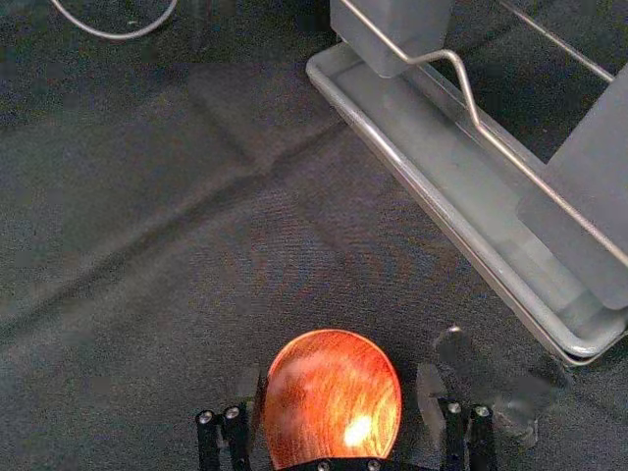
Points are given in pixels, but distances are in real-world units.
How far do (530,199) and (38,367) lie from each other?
25.8 centimetres

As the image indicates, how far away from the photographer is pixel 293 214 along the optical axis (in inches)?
9.16

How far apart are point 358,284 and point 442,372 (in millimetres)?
61

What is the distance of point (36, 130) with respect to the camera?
269mm

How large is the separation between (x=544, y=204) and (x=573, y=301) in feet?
0.196

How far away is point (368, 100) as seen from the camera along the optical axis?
25.5cm

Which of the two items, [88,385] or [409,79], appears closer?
[88,385]

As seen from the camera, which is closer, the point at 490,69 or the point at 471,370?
the point at 471,370

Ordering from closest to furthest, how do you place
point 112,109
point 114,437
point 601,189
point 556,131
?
point 601,189, point 114,437, point 556,131, point 112,109

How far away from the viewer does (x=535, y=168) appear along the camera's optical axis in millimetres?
221

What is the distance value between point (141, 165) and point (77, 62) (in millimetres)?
121

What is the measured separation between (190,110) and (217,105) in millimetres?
19

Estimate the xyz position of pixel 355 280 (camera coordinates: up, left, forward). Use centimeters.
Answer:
(-2.4, -2.3, 21.3)

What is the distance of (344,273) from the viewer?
21.5 centimetres

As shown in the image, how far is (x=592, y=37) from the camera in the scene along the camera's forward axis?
279 mm

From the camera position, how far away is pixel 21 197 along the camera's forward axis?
0.810 ft

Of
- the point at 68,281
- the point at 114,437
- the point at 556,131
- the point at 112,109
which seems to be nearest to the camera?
the point at 114,437

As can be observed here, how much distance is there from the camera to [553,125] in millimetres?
250

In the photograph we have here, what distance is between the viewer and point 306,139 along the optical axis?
256 millimetres

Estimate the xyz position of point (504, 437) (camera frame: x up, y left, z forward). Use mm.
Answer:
(-93, -89, 177)

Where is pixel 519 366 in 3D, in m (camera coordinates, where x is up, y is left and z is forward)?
(-0.064, -0.102, 0.189)

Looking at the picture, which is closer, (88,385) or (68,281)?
(88,385)

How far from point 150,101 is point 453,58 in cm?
21.5
